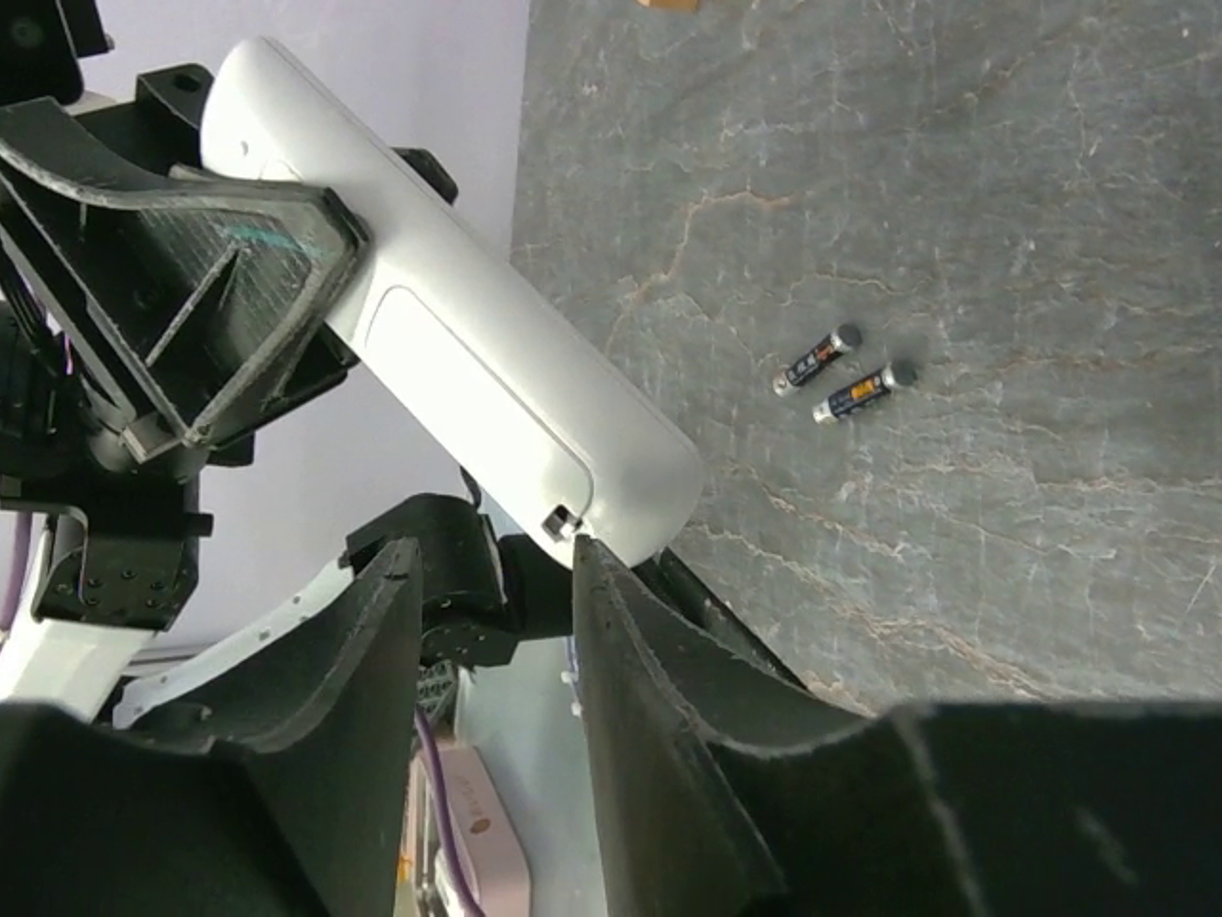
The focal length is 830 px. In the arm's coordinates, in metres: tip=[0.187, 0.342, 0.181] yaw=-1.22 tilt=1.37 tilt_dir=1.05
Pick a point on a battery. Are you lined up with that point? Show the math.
Battery: pixel (842, 342)
Going straight down, the gripper lands at: (1163, 520)
Gap right in the picture ≈ -0.103 m
Gap up in the picture ≈ 0.054 m
Picture right, in the arm's axes = (cos(yaw), sin(yaw)) = (cos(-1.22), sin(-1.22)) = (0.344, -0.939)
Picture up, in the arm's axes = (-sin(yaw), cos(yaw)) = (0.939, 0.344)
Move = gap right · picture right + gap up · picture up = -0.103 · (0.344, -0.939) + 0.054 · (0.939, 0.344) = (0.015, 0.115) m
Goal = tip + move = (0.187, 0.342) + (0.015, 0.115) = (0.202, 0.457) m
Length of the move = √(0.015² + 0.115²) = 0.116 m
Lined up (within 0.02 m)? 0.116 ≥ 0.02, so no
